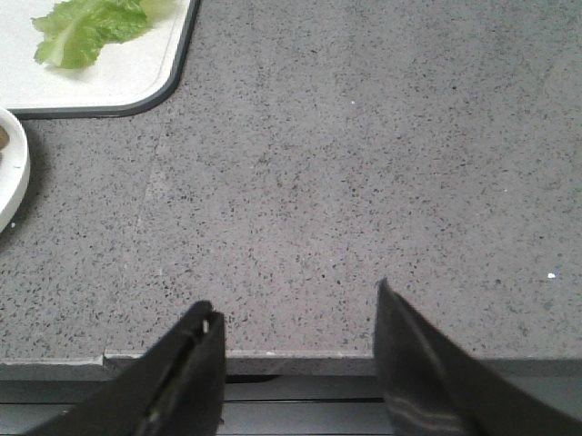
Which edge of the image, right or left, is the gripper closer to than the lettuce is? right
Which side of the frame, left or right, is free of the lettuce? right
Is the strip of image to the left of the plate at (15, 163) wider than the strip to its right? no
